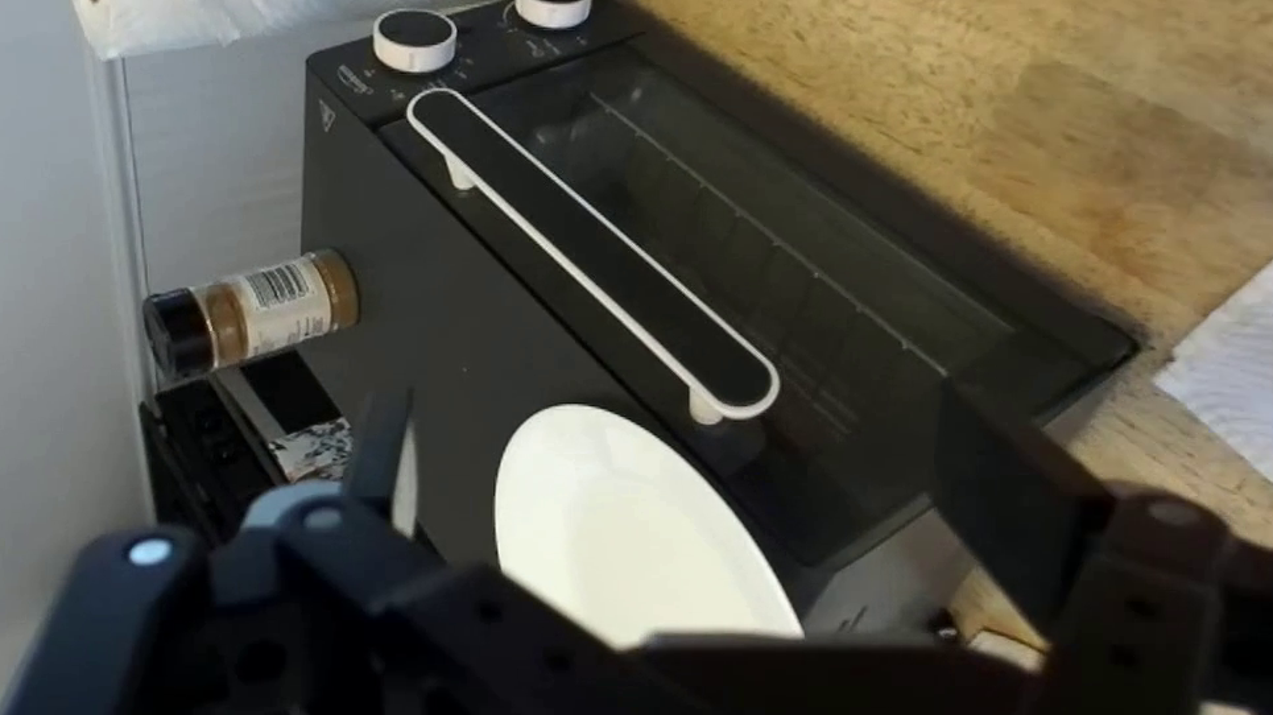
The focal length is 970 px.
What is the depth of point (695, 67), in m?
0.509
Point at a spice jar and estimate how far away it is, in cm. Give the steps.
Position in the image: (285, 301)
Endpoints: (149, 344), (356, 286)
Size in the image = sqrt((356 - 149)^2 + (344 - 286)^2) = 215 px
Physical size: about 10.5 cm
Distance = focal length * physical size / size in the image = 970 * 10.5 / 215 = 47.4 cm
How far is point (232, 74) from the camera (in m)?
1.650
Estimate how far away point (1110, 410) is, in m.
0.405
